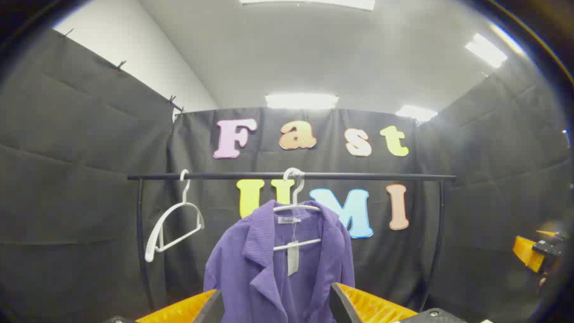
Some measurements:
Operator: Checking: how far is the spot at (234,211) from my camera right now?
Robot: Approximately 107.7 centimetres
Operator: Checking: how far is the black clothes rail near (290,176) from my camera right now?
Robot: Approximately 47.2 centimetres
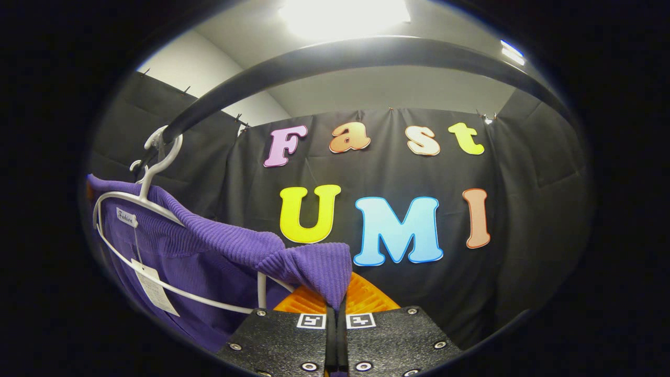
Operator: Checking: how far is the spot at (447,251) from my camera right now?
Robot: Approximately 54.7 centimetres
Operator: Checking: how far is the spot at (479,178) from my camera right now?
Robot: Approximately 61.3 centimetres
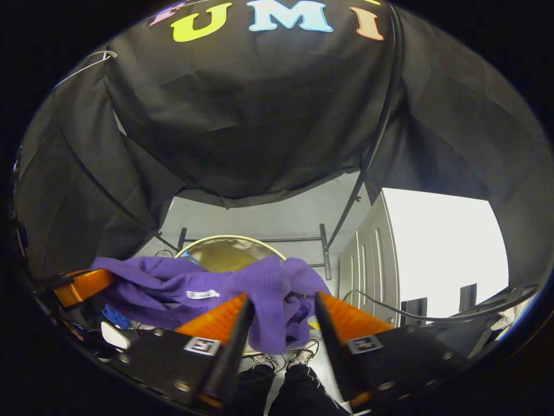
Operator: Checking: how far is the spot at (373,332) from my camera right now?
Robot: Approximately 6.6 centimetres
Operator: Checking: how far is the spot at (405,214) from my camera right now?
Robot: Approximately 38.0 centimetres
